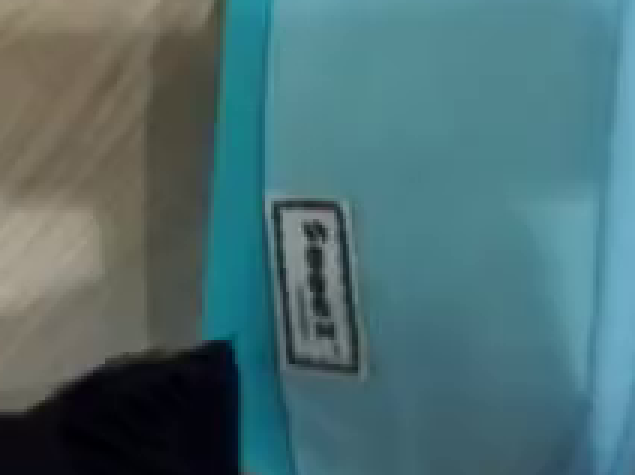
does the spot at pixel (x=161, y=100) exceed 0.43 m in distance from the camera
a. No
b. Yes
a
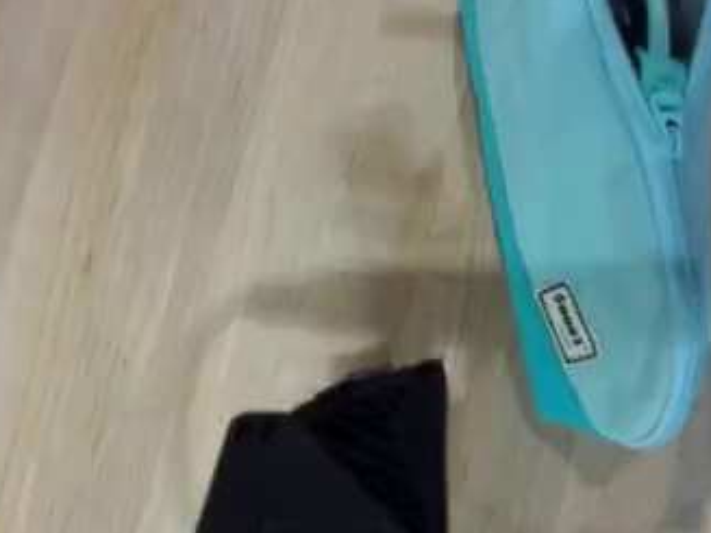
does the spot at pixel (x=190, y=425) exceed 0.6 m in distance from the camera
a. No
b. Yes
a
